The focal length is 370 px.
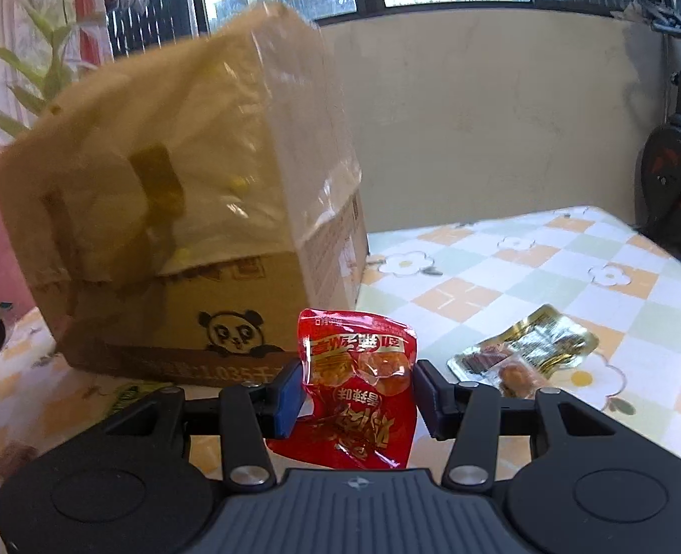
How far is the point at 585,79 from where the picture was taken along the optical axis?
1116mm

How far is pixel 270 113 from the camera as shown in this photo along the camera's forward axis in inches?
6.22

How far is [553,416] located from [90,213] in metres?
0.258

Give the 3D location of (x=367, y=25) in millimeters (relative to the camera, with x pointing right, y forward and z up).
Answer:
(89, 1173, 949)

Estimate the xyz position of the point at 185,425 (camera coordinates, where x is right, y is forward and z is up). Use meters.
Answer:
(-0.039, 0.082, -0.036)

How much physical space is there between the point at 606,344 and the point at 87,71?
102.3 centimetres

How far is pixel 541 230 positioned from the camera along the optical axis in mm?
385

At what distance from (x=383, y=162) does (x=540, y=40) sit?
840 mm

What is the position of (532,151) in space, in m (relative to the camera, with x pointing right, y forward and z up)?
(0.770, 1.300, 0.510)

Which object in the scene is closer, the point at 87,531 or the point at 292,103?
the point at 87,531

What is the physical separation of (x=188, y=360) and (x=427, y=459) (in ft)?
0.562

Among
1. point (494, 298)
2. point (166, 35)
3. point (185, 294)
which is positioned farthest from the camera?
point (166, 35)

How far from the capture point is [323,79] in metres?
0.242

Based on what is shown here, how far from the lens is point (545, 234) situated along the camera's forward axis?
371 millimetres

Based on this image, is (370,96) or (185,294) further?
(370,96)

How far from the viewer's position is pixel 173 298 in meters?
0.216

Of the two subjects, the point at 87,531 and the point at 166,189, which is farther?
the point at 166,189

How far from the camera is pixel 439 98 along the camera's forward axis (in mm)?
1266

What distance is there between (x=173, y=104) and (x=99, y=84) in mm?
61

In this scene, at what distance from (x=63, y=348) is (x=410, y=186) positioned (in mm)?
1345

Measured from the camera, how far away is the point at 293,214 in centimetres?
18.2

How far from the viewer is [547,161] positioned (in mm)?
1308

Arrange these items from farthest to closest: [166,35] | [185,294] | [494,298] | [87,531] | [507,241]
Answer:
1. [166,35]
2. [507,241]
3. [494,298]
4. [185,294]
5. [87,531]
